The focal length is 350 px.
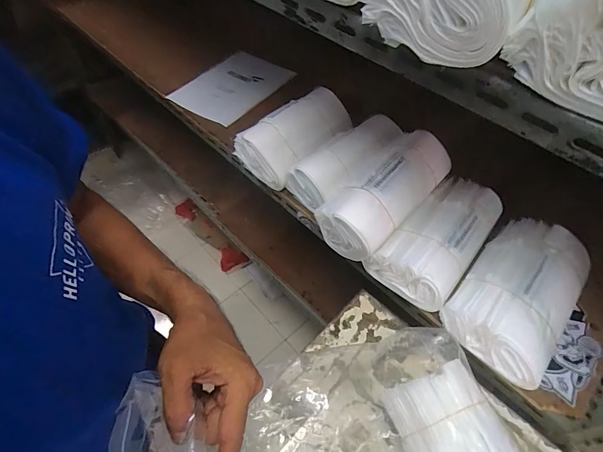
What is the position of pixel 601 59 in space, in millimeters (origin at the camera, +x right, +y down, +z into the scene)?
(230, -128, 271)

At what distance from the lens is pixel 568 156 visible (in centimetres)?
33.0

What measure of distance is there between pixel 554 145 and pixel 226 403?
36.7cm

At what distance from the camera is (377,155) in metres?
0.66

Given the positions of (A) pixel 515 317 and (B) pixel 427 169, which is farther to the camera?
(B) pixel 427 169

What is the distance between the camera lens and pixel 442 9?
0.31 metres

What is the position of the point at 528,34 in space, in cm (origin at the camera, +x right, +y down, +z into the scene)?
(18.8, -15.9, 29.4)

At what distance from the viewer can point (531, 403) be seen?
53.3 centimetres

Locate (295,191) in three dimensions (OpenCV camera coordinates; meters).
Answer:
(-0.013, -0.071, 0.724)

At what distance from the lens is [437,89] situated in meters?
0.39

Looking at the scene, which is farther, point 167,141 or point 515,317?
point 167,141

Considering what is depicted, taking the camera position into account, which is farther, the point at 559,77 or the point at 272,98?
the point at 272,98

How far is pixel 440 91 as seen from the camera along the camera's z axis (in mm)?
389

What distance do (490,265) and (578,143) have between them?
29.8 cm

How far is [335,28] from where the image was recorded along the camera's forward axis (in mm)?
440

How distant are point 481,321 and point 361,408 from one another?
223mm

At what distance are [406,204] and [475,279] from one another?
161mm

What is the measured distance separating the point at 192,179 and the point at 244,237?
0.951 feet

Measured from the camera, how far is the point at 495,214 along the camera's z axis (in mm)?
652

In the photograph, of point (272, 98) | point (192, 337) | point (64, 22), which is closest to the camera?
point (192, 337)

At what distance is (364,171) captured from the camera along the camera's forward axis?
2.087ft

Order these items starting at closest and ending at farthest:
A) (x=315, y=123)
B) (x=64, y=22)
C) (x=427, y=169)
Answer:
(x=427, y=169)
(x=315, y=123)
(x=64, y=22)

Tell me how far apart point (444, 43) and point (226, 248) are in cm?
133.8
